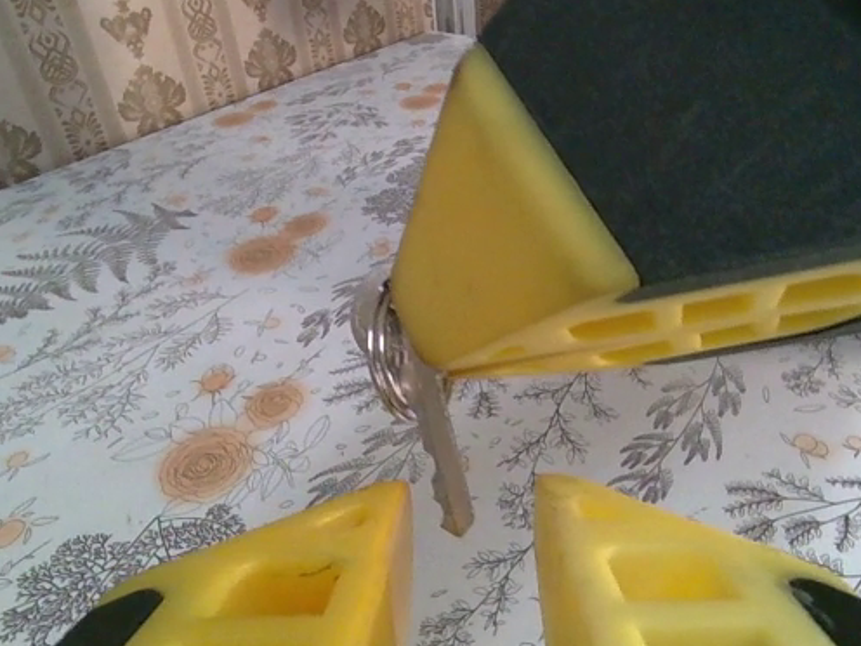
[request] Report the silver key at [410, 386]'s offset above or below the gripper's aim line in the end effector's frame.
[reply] up: 0.5in
